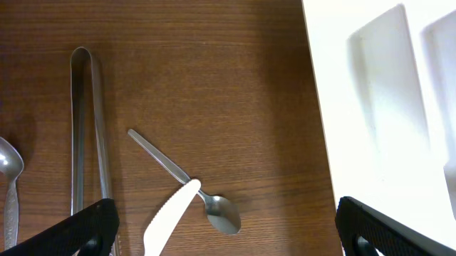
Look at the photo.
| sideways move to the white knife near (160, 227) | 6.3 cm left |
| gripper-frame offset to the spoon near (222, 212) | 0.5 cm left, 9.1 cm down, 8.7 cm forward |
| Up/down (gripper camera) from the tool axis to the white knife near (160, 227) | down |
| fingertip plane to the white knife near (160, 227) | 8.3 cm |
